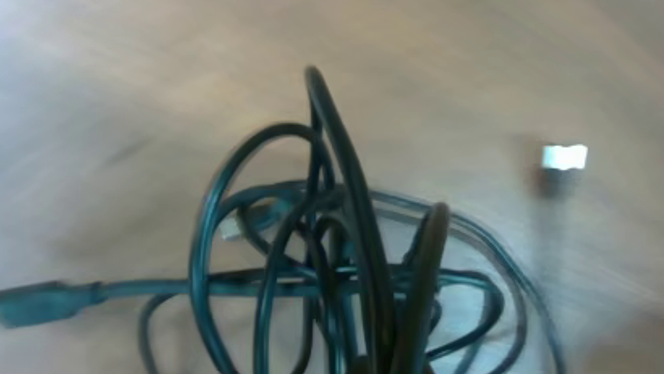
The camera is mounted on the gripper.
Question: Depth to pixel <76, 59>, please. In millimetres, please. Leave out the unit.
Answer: 194

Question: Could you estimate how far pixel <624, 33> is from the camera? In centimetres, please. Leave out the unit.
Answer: 29.2

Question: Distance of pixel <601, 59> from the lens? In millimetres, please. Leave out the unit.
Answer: 286

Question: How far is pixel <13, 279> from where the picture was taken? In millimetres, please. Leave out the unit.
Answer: 191

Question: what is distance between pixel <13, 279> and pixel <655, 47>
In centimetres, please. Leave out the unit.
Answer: 34.7

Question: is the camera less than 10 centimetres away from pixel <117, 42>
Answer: No.

